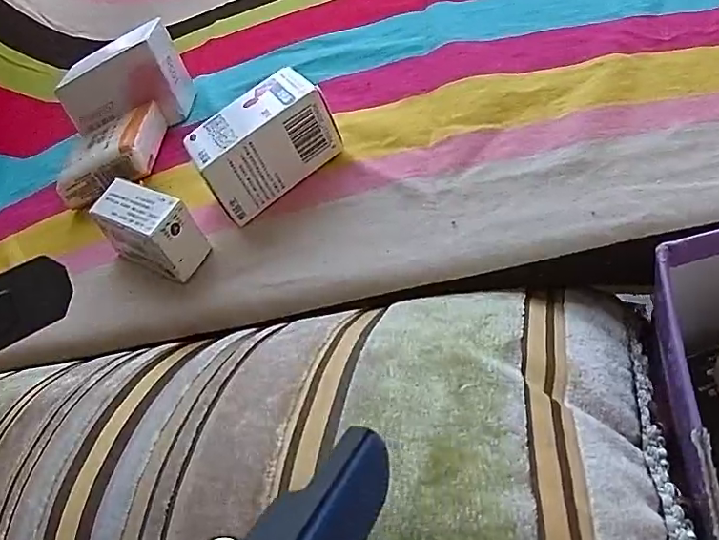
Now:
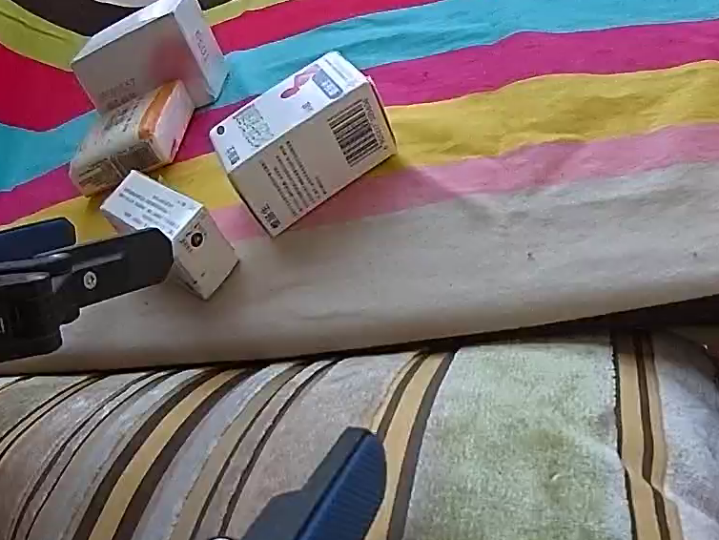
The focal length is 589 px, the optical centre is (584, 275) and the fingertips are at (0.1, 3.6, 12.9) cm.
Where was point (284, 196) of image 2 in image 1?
[249, 190]
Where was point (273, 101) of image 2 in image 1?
[236, 111]
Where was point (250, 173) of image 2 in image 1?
[219, 170]
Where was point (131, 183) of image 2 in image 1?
[115, 189]
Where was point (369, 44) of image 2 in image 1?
[319, 61]
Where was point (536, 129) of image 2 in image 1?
[461, 122]
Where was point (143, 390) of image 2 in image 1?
[123, 364]
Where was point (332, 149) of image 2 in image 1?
[288, 148]
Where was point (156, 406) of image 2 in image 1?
[138, 370]
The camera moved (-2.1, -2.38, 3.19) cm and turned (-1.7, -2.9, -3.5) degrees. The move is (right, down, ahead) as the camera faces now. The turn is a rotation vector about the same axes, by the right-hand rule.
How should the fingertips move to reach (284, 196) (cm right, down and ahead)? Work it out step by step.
Same point in image 1: (249, 190)
Lens distortion: too large to triangulate
Depth ≈ 21.0 cm
Right of the camera ≈ -11.9 cm
Down from the camera ≈ -3.2 cm
From the fingertips = (right, down, depth) - fingertips = (-11.9, -3.2, 21.0) - (0.1, 3.6, 12.9) = (-12.0, -6.8, 8.1) cm
Is that point where the fingertips would close? no
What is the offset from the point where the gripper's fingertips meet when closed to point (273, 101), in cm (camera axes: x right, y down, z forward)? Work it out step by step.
Same point in image 1: (236, 111)
Lens distortion: too large to triangulate
Depth ≈ 21.0 cm
Right of the camera ≈ -12.8 cm
Down from the camera ≈ -7.2 cm
From the fingertips = (right, down, depth) - fingertips = (-12.8, -7.2, 21.0) - (0.1, 3.6, 12.9) = (-12.9, -10.8, 8.1) cm
Is that point where the fingertips would close? no
